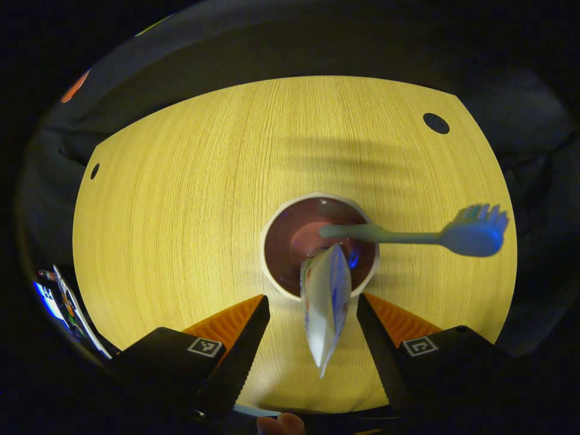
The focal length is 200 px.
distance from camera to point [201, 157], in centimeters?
27.7 centimeters
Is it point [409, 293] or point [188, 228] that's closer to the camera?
Point [409, 293]
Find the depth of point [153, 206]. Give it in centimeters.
28.0 centimeters
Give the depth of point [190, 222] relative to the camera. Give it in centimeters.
26.2 centimeters
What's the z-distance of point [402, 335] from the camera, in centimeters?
6.5 centimeters
